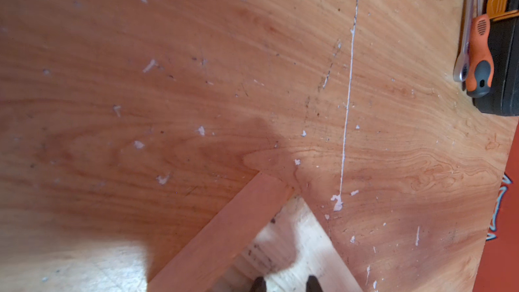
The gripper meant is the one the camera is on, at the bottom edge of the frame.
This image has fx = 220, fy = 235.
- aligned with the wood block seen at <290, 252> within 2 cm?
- Yes.
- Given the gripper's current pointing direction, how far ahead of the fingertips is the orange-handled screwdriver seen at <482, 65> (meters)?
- Around 0.212 m.
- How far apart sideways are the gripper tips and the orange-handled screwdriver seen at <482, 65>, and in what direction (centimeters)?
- 22.9 cm to the right.
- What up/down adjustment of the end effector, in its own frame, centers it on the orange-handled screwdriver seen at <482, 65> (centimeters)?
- 6.8 cm up.
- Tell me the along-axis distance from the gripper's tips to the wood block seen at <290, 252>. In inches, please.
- Around 0.4 in.
